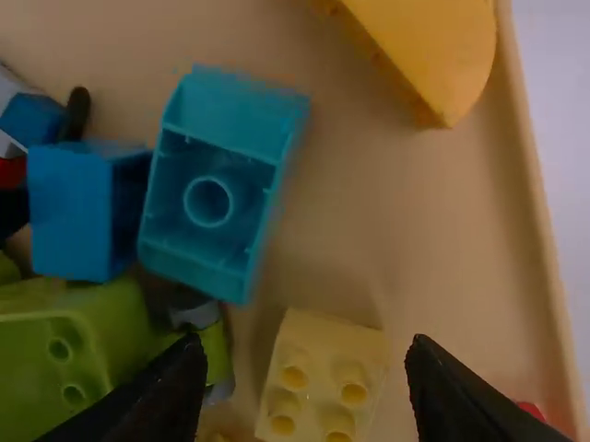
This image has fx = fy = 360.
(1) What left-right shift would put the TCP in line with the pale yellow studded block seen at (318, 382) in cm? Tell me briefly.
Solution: Roughly 0.4 centimeters to the right.
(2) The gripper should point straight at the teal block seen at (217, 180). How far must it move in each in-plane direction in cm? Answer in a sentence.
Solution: Shift 2.2 centimeters to the left and 4.3 centimeters up.
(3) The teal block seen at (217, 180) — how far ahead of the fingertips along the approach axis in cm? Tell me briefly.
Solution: The teal block seen at (217, 180): 1.5 centimeters.
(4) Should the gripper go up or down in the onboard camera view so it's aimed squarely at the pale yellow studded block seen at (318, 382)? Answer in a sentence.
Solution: Shift down.
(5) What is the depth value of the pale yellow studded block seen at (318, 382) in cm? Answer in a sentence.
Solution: The camera is 10.0 centimeters from the pale yellow studded block seen at (318, 382).
